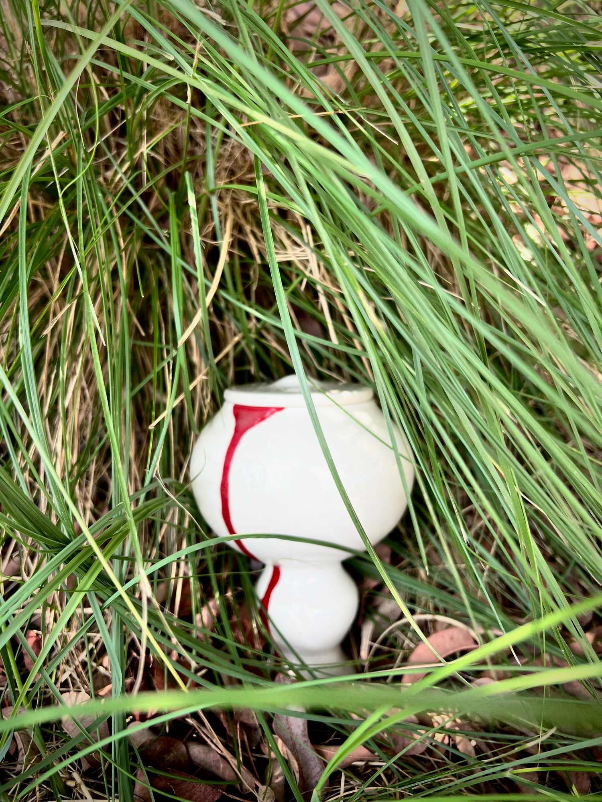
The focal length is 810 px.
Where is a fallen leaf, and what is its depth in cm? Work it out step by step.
Position in the image: (84, 723)
Endpoints: (70, 690), (97, 765)
Apparent size = √((97 − 70)² + (765 − 690)²) = 80 px
True size ≈ 3.7 cm
Distance = focal length × true size ÷ apparent size = 810 × 3.7 ÷ 80 = 37.5 cm
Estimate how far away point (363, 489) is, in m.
0.39
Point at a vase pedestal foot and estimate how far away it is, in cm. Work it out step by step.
Position in the image: (309, 612)
Endpoints: (291, 559), (330, 674)
Apparent size = √((330 − 291)² + (674 − 559)²) = 121 px
True size ≈ 6.1 cm
Distance = focal length × true size ÷ apparent size = 810 × 6.1 ÷ 121 = 40.8 cm
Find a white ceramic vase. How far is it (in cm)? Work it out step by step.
Position in the image: (301, 500)
Endpoints: (286, 377), (318, 669)
Apparent size = √((318 − 286)² + (669 − 377)²) = 294 px
True size ≈ 14.3 cm
Distance = focal length × true size ÷ apparent size = 810 × 14.3 ÷ 294 = 39.4 cm
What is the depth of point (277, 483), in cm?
38.4
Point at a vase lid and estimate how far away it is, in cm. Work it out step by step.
Position in the image: (294, 396)
Endpoints: (224, 394), (371, 393)
Apparent size = √((371 − 224)² + (394 − 393)²) = 147 px
True size ≈ 7.3 cm
Distance = focal length × true size ÷ apparent size = 810 × 7.3 ÷ 147 = 40.2 cm
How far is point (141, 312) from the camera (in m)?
0.47
